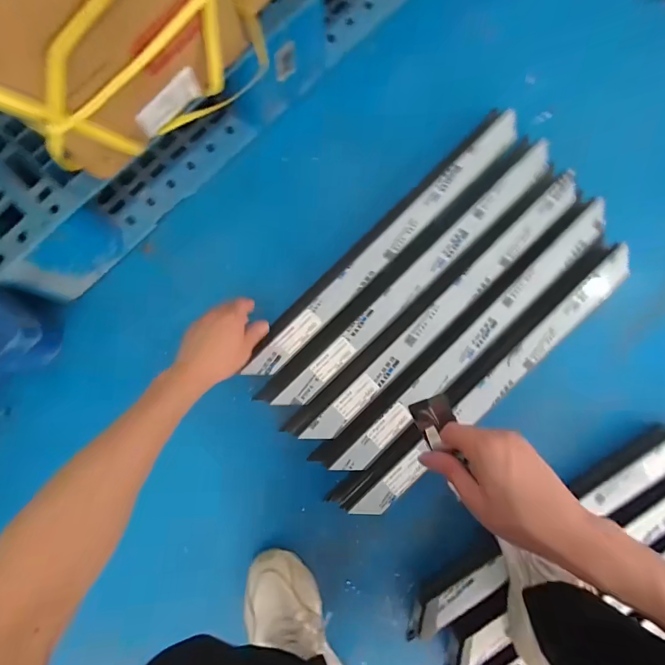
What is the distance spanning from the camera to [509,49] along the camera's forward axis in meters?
0.81

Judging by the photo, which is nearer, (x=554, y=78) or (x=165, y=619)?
(x=165, y=619)

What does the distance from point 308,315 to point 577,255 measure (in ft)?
1.40

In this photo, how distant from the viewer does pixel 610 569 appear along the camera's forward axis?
0.828 ft

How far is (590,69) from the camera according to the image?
751 mm

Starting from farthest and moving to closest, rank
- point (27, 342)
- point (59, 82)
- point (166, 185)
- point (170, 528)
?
point (166, 185), point (170, 528), point (27, 342), point (59, 82)

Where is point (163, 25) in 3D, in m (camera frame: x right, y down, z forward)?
(-0.165, -0.300, 0.358)

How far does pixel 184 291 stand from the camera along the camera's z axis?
662mm

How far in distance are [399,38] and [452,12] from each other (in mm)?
119

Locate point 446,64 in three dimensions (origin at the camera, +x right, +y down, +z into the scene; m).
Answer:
(0.270, -0.636, 0.871)

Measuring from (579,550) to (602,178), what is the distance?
916mm

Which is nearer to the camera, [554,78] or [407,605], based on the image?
[407,605]

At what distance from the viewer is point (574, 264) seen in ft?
1.87

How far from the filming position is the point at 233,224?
674mm

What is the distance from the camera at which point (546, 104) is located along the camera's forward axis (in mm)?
832

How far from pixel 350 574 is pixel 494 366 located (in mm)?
402

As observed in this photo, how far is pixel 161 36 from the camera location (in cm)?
36.0

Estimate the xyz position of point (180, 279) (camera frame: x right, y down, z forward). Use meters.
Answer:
(-0.270, -0.094, 0.651)

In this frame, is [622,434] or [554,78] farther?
[554,78]

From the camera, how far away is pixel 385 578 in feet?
1.93

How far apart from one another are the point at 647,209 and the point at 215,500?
1082 mm

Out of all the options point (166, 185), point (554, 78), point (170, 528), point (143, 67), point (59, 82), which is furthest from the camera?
point (554, 78)

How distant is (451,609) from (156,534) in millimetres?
441
